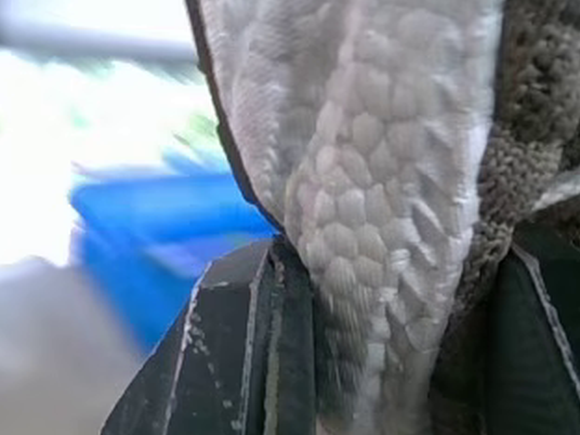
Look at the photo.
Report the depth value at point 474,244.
approx. 7 cm
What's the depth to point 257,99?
approx. 9 cm
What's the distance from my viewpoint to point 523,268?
approx. 7 cm
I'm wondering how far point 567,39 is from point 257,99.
approx. 4 cm
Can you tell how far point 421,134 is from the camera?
approx. 7 cm
